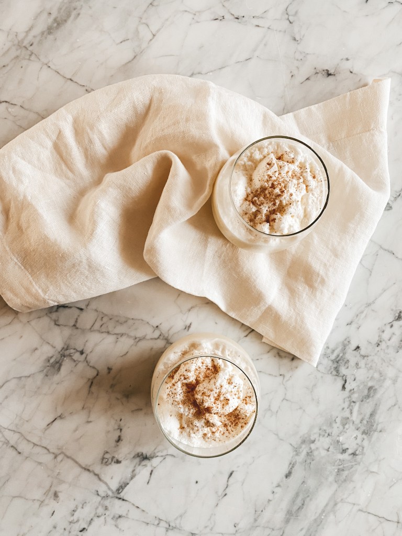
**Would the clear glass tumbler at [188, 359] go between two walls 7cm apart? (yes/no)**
No.

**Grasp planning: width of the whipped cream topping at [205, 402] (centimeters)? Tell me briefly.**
Approximately 7.6cm.

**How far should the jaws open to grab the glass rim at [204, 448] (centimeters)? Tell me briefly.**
Best guess: 8.0cm.

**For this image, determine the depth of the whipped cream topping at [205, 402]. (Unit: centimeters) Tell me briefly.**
About 52.5cm from the camera.

